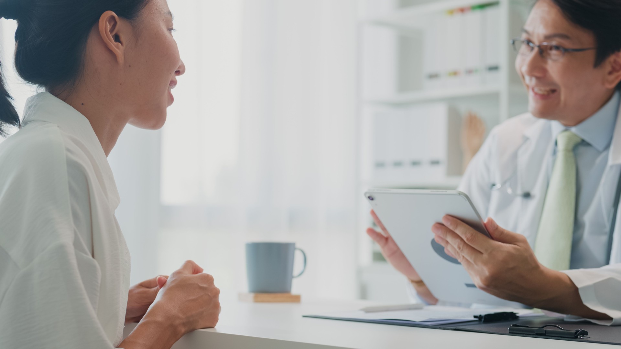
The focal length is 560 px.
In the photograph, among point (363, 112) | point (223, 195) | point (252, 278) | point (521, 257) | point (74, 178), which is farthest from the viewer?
point (363, 112)

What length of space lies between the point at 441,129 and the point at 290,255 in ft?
4.47

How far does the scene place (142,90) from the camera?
0.93 meters

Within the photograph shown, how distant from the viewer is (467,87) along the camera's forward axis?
241 cm

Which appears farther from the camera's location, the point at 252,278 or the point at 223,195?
the point at 223,195

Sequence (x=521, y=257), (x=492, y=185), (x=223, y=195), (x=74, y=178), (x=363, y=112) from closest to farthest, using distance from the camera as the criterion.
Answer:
(x=74, y=178) < (x=521, y=257) < (x=492, y=185) < (x=223, y=195) < (x=363, y=112)

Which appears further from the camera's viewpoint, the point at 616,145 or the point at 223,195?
the point at 223,195

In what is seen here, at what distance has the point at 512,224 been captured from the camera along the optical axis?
158 cm

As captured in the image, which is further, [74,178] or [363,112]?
[363,112]

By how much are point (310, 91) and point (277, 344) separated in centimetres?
233

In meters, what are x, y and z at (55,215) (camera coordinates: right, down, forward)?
(-0.30, 0.05, 0.66)

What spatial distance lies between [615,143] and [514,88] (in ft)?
3.01

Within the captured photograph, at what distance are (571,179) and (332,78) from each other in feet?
6.00

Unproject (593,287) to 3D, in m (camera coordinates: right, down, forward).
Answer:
(0.53, 0.21, 1.05)

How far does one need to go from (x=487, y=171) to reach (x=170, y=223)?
1.37 metres

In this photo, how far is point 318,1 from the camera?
3.00 metres

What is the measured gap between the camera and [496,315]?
94cm

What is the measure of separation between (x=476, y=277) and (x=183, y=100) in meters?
1.72

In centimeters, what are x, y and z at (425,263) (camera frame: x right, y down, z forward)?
(25, 19, 121)

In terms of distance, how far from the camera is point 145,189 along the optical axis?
2.15m

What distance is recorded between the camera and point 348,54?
312 cm

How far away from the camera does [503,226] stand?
160 cm

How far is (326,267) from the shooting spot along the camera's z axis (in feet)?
9.96
